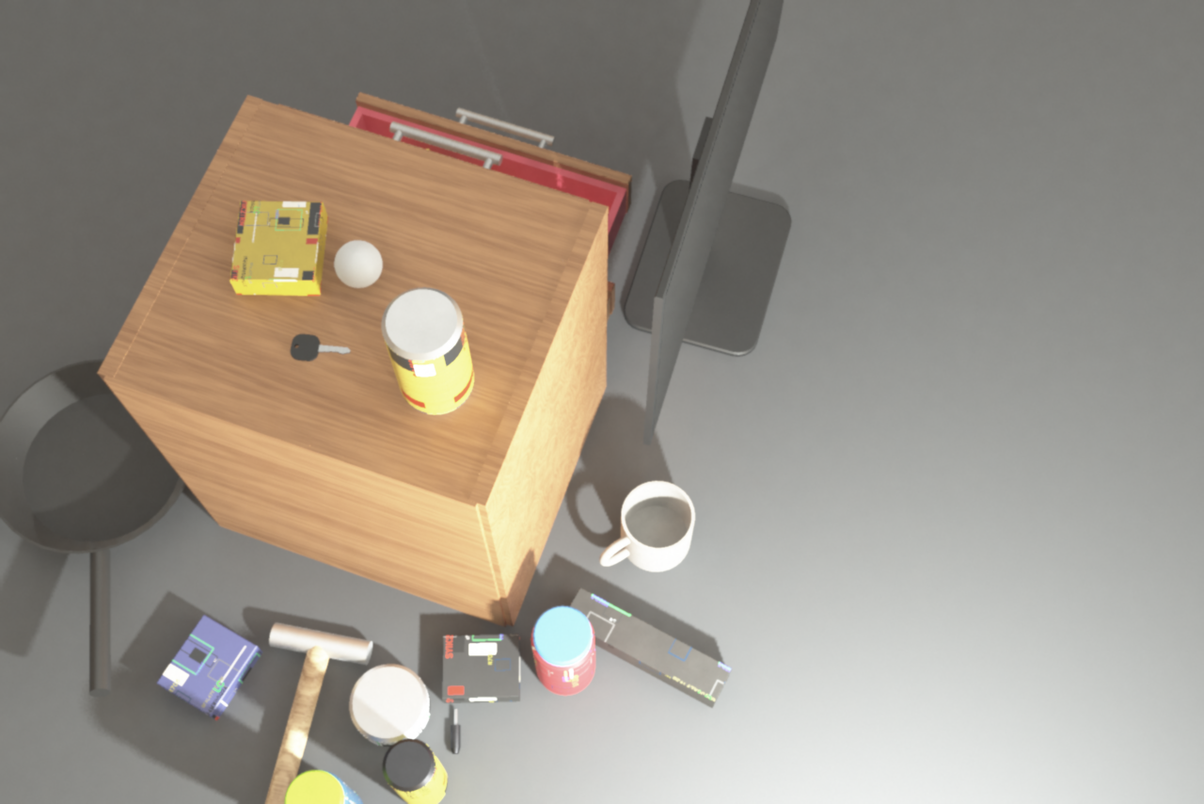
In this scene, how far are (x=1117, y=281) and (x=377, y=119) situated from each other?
93.1 cm

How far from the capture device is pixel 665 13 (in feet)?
6.373

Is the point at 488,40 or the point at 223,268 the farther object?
the point at 488,40

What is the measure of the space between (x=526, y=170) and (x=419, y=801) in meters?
0.690

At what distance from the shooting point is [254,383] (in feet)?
4.154

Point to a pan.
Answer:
(82, 483)

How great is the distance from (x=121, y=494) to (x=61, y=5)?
0.728 m

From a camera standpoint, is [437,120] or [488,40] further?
[488,40]

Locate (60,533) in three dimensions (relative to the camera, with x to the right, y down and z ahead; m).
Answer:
(-0.626, 0.152, 1.649)

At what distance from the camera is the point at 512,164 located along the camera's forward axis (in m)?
1.589

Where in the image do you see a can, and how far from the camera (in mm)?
(389,704), 1542 mm

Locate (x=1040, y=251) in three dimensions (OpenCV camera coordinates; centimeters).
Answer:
(55.4, -18.9, 180.0)

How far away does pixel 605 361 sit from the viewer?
1649 mm

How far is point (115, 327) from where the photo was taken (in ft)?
5.764

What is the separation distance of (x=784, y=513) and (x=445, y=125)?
1.935 ft

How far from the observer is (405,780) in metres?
1.414

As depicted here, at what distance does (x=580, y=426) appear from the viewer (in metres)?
1.624

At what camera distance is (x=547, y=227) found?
1.328 meters

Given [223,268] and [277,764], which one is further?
[277,764]
